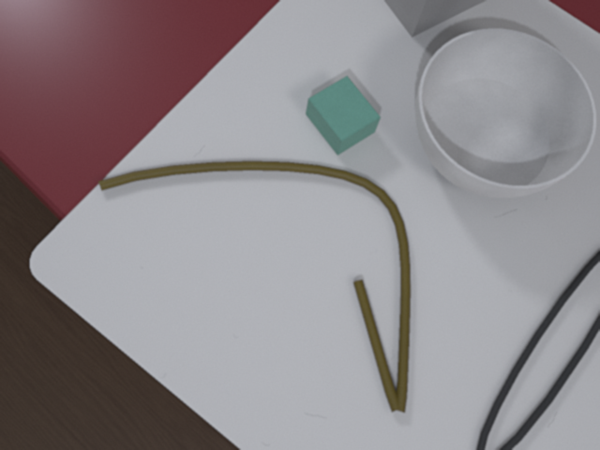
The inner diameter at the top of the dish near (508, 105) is 7.8 cm.
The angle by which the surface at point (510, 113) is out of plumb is 90 degrees.
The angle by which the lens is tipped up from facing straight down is 20 degrees.
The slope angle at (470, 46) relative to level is 81 degrees.
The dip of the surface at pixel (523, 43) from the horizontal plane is 85 degrees.
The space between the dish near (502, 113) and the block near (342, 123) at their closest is 1.6 cm.
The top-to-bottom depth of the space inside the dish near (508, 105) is 2.8 cm.
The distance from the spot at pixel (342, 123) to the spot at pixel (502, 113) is 8.3 cm.
